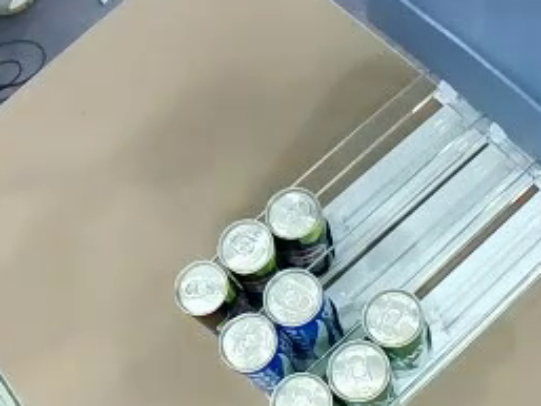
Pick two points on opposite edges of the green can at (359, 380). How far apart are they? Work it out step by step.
Real span: about 4.8 cm
Endpoints: (342, 398), (384, 356)
Apparent span = sqrt((384 - 342)^2 + (398 - 356)^2) = 59 px
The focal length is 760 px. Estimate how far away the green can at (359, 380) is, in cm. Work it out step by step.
Depth = focal length * real span / apparent span = 760 * 4.8 / 59 = 61.8 cm
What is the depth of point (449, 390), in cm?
74.0
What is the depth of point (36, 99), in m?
0.927
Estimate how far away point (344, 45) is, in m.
0.887
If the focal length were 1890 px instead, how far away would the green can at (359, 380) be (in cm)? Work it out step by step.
Depth = focal length * real span / apparent span = 1890 * 4.8 / 59 = 153.8 cm
